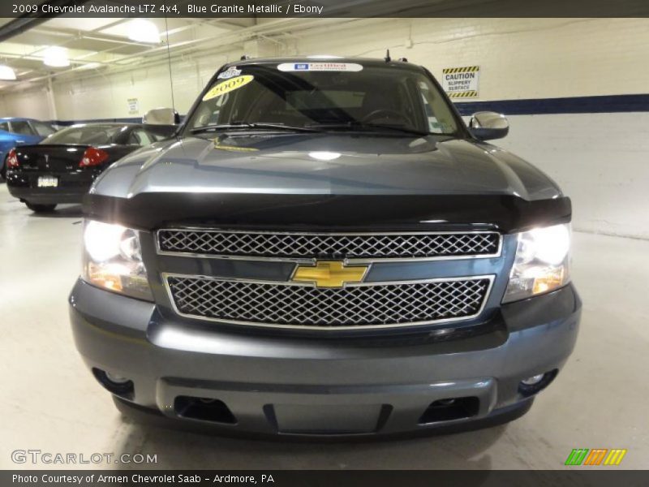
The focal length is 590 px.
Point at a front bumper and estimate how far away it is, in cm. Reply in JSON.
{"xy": [321, 365], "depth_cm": 212.8}
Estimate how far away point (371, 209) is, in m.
2.14
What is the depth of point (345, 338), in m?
2.21
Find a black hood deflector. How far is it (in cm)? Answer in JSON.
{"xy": [327, 213], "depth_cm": 211.9}
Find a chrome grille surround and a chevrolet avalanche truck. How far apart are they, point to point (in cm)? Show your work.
Chrome grille surround: at (328, 245), depth ~ 213.7 cm
Chevrolet avalanche truck: at (324, 260), depth ~ 213.9 cm
Difference in the image plane ~ 5.5 cm
Depth difference = 213.9 - 213.7 = 0.2 cm
Distance = sqrt(difference in the image plane**2 + depth difference**2) = sqrt(5.5**2 + 0.2**2) = 5.5 cm
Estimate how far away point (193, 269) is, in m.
2.20
